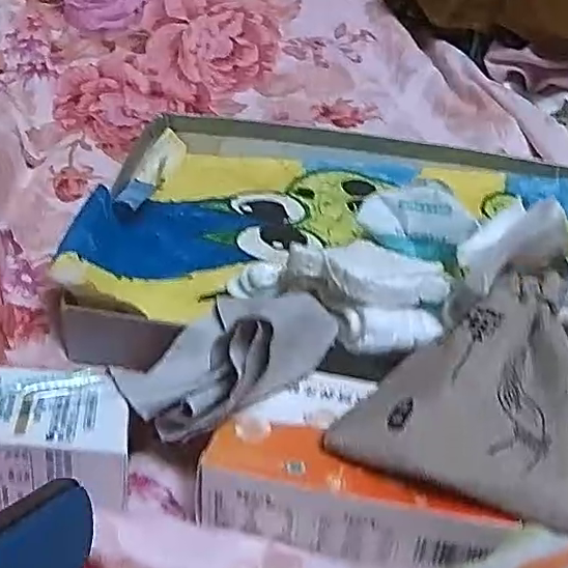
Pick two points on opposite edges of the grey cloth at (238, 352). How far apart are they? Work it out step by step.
True span ≈ 8.9 cm
Opposite edges: (142, 417), (315, 301)
Apparent span = √((315 − 142)² + (417 − 301)²) = 208 px
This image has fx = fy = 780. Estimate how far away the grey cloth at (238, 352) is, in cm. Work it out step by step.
Depth = focal length × true span / apparent span = 780 × 8.9 / 208 = 33.4 cm
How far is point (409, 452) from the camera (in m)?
0.29
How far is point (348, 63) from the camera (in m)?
0.75
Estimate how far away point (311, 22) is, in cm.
78.5
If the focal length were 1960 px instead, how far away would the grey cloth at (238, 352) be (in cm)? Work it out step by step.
Depth = focal length × true span / apparent span = 1960 × 8.9 / 208 = 83.9 cm
